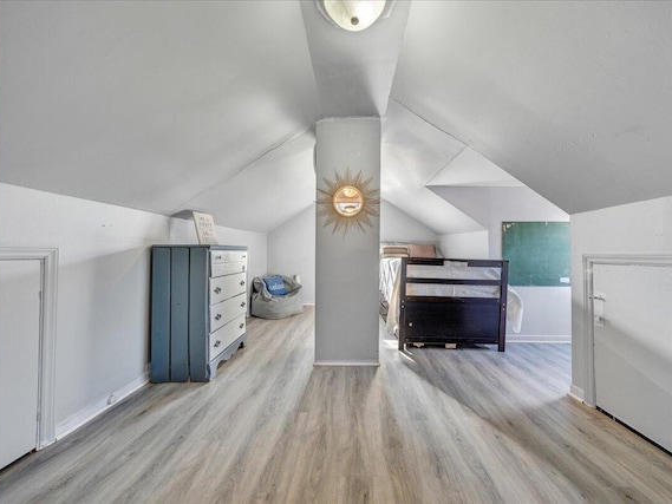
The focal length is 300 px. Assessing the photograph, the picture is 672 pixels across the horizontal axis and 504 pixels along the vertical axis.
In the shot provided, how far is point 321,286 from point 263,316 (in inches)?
89.8

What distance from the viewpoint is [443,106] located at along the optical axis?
206 centimetres

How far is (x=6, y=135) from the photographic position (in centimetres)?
121

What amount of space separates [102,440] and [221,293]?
1182mm

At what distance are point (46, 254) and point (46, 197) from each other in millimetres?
288

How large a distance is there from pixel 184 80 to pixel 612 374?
2.92 metres

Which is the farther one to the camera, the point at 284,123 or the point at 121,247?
the point at 284,123

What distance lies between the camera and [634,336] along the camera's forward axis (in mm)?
1577

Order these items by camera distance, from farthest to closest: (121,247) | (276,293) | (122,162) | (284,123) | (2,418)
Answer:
(276,293) > (284,123) > (121,247) > (122,162) > (2,418)

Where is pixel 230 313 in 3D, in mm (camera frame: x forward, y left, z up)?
(2813, 970, -573)

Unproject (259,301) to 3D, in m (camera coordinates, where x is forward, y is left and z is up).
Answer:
(4.59, 1.16, -0.76)

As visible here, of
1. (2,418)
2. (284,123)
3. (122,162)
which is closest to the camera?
(2,418)

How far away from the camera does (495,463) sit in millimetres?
1383

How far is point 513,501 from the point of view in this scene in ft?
3.85

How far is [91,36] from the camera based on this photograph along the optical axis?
1.10 metres

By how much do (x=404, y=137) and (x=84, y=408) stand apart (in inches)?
129

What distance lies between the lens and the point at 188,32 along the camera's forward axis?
4.26ft

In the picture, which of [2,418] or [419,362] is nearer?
[2,418]

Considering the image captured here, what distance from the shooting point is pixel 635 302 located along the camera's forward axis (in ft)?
5.20

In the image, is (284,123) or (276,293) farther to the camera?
(276,293)

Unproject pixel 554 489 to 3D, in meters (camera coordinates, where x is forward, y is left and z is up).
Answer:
(1.23, -0.94, -1.02)

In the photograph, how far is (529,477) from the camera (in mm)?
1294

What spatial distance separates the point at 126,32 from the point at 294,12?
0.73 m
